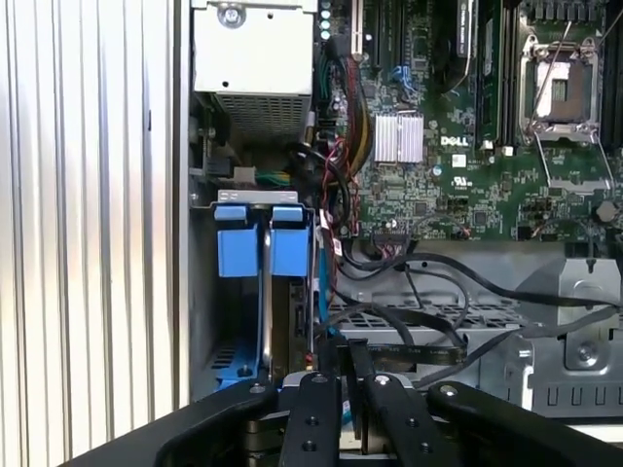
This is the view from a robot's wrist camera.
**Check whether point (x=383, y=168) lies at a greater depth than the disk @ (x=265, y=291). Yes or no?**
Yes.

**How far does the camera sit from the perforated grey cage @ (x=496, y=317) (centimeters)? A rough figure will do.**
Roughly 32 cm.

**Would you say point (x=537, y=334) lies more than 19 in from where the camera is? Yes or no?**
No.

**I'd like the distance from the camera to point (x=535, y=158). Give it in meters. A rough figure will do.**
Roughly 0.37 m.

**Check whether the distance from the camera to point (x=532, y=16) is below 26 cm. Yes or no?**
No.

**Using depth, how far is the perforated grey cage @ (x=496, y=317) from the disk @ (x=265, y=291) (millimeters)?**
Roughly 208 mm.

